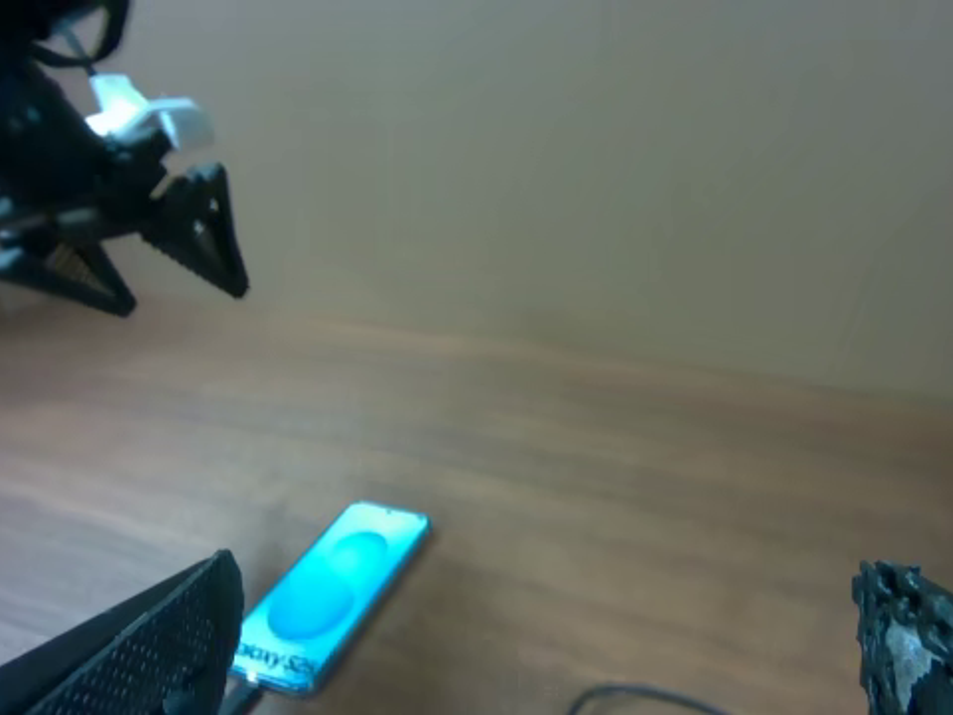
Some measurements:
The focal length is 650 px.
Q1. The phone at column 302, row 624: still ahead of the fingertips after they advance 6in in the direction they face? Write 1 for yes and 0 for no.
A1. 1

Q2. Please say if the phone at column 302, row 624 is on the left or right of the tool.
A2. left

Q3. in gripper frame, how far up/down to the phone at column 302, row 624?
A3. down: 9.1in

